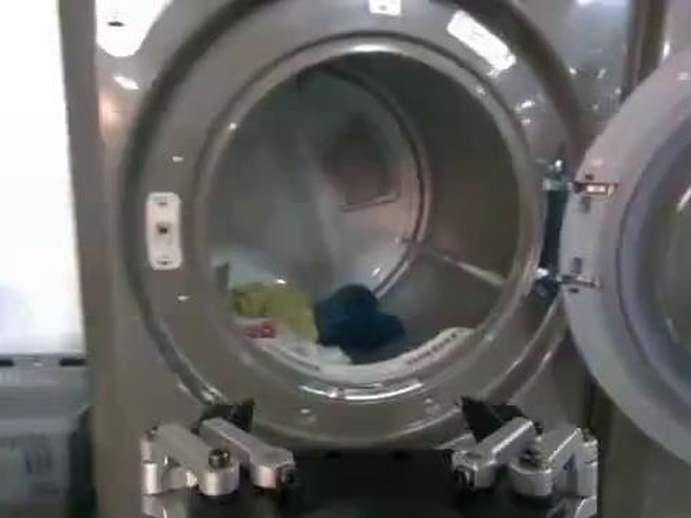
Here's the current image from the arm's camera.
what depth is the clothes @ 304,317 at
=> It's about 7.1 inches away.
Range to the point at 297,441?
=> Depth: 3.8 inches.
Between the point at 85,468 and the point at 655,134, which is at greater depth?
=> The point at 85,468 is further away.
How far are the point at 522,351 and the clothes @ 304,317 from each other?
=> That's roughly 3.6 inches.
Where along the depth axis is the point at 128,23, counting from the camera?
=> Around 3.0 inches.
